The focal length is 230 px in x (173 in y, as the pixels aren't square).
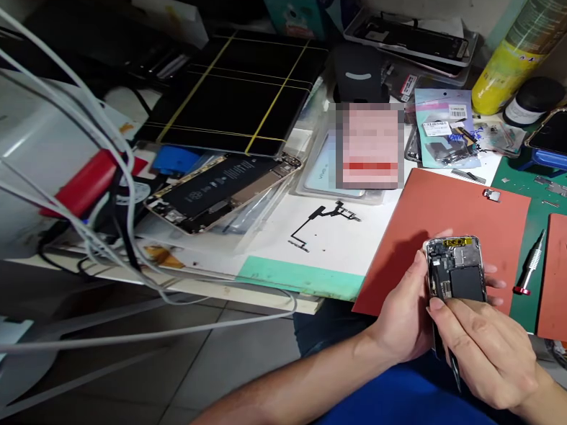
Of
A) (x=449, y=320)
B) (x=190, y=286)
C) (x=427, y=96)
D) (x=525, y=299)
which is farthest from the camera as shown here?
(x=190, y=286)

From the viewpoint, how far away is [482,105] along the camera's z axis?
0.868 feet

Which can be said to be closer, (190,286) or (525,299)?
(525,299)

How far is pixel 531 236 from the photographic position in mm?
210

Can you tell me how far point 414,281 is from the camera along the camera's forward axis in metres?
0.201

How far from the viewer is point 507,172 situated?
24.0 cm

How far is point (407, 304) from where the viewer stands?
19.6cm

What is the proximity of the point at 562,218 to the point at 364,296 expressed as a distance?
0.318m

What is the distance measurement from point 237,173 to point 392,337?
0.937 feet

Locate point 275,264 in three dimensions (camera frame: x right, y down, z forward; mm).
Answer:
(-7, 83, 326)

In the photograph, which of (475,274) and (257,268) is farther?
(257,268)

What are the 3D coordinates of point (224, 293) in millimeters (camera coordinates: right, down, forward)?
(-63, 136, 378)

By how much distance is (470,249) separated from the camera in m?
0.206

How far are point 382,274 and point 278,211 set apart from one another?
0.560 ft

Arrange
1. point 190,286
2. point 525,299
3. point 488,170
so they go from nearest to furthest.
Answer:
1. point 525,299
2. point 488,170
3. point 190,286

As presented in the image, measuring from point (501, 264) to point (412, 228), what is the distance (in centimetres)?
13.7

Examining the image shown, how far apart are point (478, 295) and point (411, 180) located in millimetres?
210

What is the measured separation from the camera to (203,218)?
0.334 metres

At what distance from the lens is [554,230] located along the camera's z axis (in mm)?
196

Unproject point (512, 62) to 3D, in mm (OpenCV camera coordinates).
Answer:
(245, -244, 177)

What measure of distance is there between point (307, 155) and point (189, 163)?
12.9 cm

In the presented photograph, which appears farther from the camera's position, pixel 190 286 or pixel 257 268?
pixel 190 286

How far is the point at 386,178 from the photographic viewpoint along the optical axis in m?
0.280
